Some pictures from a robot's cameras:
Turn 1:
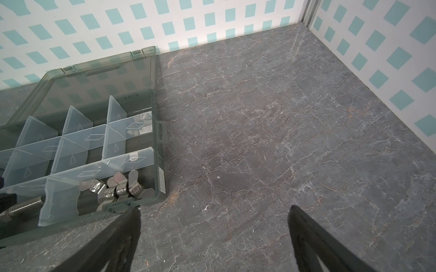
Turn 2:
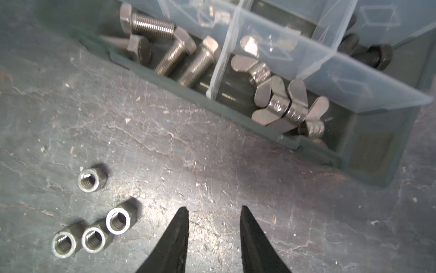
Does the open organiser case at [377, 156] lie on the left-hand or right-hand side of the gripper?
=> right
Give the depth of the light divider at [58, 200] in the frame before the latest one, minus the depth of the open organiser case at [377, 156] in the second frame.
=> 3.7 inches
